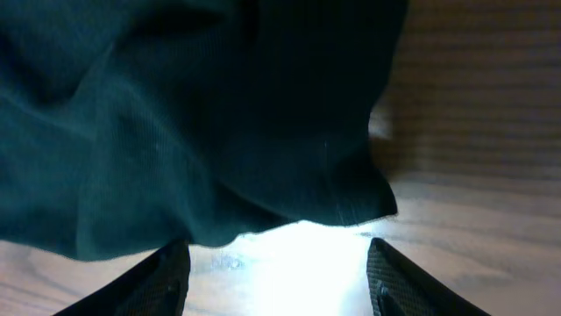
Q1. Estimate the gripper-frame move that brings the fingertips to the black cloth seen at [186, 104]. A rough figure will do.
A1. Left by 3 cm, up by 5 cm, forward by 2 cm

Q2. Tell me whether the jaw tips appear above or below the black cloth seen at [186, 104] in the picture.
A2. Below

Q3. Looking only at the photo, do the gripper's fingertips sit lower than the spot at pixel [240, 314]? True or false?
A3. False

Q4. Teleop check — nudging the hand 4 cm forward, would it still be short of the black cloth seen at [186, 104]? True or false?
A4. False

